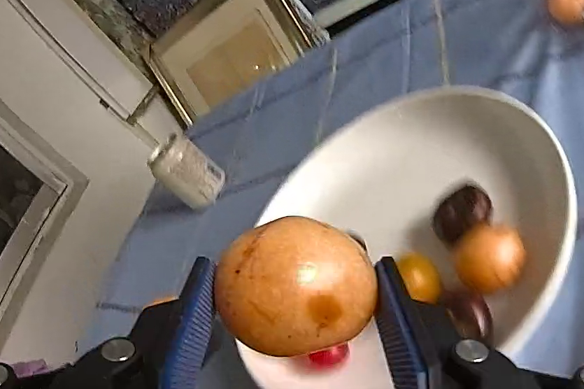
I'm wondering whether the glossy orange-tan round fruit seen at (293, 281) is less wide than 0.1 m. True or false?
Answer:
True.
Range to the dark purple wrinkly fruit seen at (468, 205) (m)? Digits only.
Answer:
0.243
